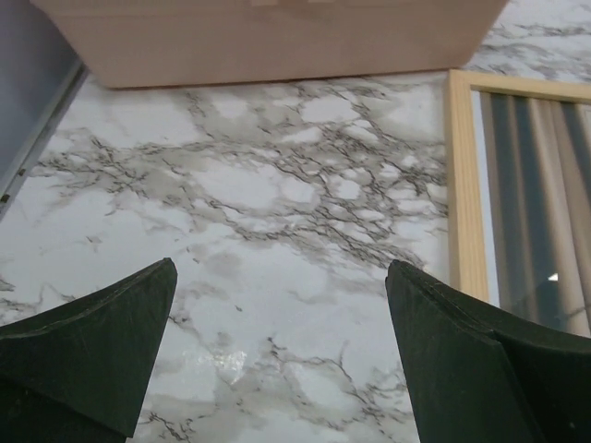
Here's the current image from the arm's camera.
The scene depth at the point at <41, 269> is 28.8cm.
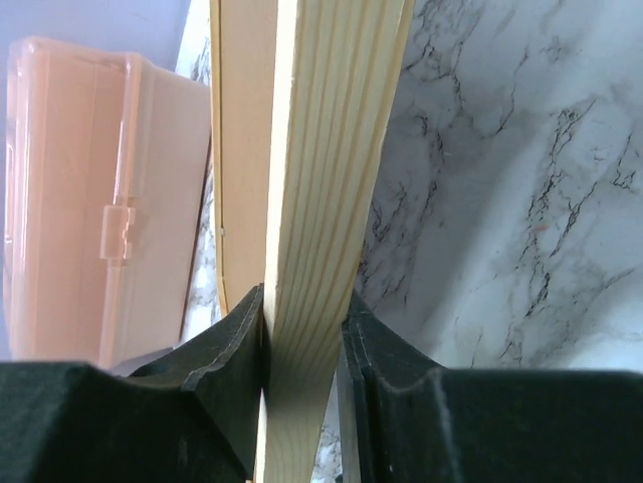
The scene depth at the point at <34, 259> is 46.0cm.
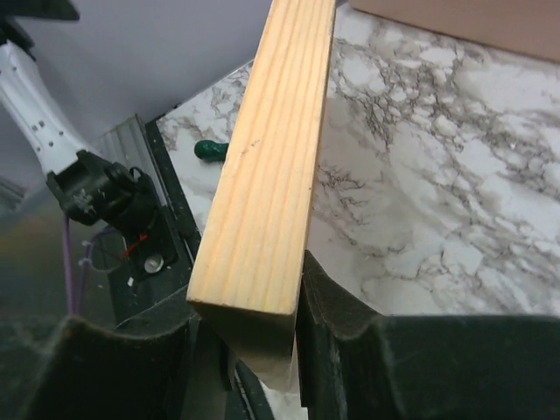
The scene depth at the point at <60, 146> is 42.9cm.
